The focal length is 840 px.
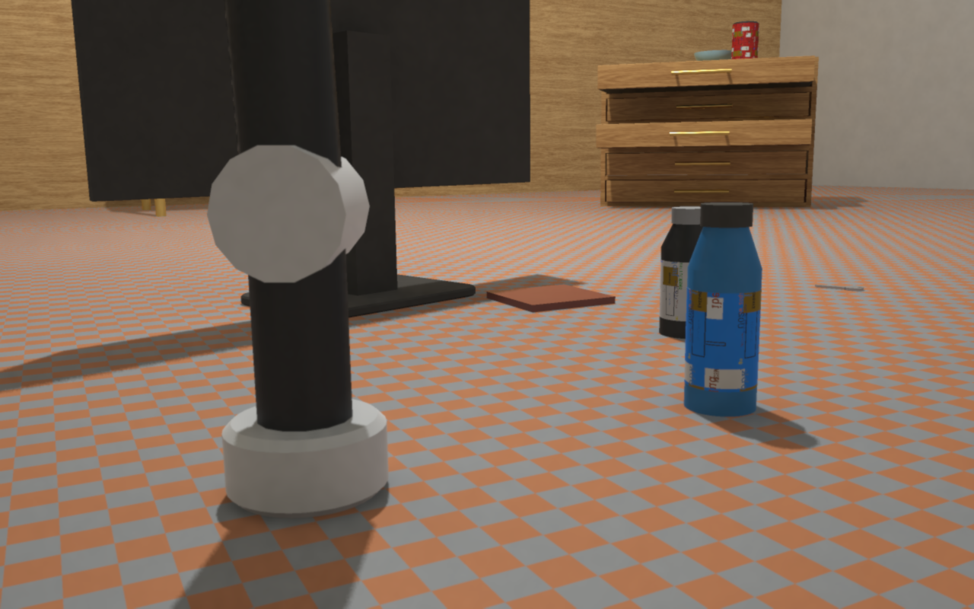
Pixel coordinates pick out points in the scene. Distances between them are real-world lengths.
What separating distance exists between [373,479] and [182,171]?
19.42 inches

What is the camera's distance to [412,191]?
3.44 meters

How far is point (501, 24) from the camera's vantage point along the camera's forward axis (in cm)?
103.8

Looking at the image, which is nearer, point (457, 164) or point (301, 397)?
point (301, 397)

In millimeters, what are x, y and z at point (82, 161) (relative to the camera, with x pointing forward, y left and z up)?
(2872, 1380, 487)

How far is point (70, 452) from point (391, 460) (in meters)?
0.17

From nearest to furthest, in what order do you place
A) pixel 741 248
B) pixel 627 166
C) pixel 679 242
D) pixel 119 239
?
1. pixel 741 248
2. pixel 679 242
3. pixel 119 239
4. pixel 627 166

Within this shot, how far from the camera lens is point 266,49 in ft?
1.12

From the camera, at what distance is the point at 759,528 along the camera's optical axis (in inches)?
13.67

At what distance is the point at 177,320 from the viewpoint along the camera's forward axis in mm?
818

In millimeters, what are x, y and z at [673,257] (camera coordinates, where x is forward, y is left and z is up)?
(702, -156, 39)

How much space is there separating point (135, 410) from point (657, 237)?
1203 mm

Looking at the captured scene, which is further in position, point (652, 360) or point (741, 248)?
point (652, 360)

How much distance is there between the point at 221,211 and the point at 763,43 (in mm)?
4317

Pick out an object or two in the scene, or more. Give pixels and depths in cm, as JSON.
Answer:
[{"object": "monitor", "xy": [393, 103], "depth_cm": 93.2}, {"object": "bottle", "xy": [723, 314], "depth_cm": 48.6}]

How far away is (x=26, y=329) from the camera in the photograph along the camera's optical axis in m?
0.79

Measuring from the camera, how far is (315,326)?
364 mm

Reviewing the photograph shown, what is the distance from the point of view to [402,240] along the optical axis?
1603mm
